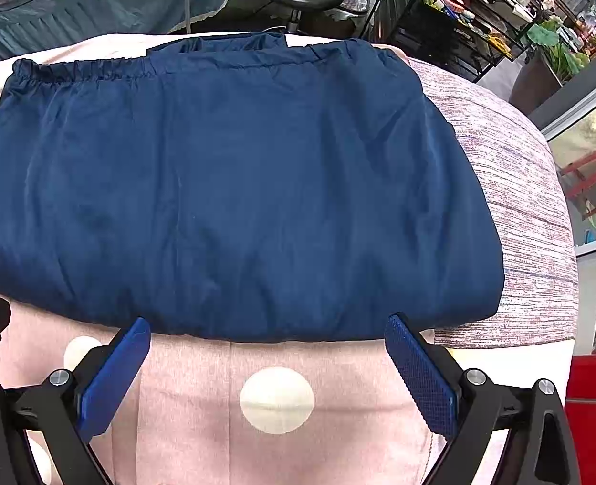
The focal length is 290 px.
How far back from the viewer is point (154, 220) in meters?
0.181

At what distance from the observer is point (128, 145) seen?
191mm

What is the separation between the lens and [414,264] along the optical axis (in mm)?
195

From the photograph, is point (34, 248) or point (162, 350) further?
point (162, 350)

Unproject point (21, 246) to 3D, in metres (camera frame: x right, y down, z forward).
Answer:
(-0.215, 0.006, 0.153)

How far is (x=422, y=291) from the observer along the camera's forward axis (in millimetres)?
194

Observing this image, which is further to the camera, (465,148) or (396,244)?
(465,148)

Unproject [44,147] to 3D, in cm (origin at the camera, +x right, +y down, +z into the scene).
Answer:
(-22.2, -8.3, 17.6)

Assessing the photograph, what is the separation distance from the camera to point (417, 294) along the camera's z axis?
194mm

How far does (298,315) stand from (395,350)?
0.304 ft

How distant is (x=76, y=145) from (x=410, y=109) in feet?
0.957

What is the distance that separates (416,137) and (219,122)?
16.3cm

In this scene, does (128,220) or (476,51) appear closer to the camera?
(128,220)

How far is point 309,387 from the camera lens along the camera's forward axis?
24.1 cm

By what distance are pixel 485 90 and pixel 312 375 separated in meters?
0.503

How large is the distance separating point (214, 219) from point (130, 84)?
160 millimetres

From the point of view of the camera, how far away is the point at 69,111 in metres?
0.189

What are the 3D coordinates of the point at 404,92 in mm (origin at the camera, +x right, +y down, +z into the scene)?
(102, -134, 232)

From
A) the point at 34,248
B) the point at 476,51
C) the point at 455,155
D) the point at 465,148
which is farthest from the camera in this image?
the point at 476,51

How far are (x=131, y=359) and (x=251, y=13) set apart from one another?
1.629m

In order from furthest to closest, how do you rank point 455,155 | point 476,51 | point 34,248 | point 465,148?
point 476,51 → point 465,148 → point 455,155 → point 34,248

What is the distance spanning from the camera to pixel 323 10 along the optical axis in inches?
30.40

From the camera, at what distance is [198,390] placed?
22.3cm
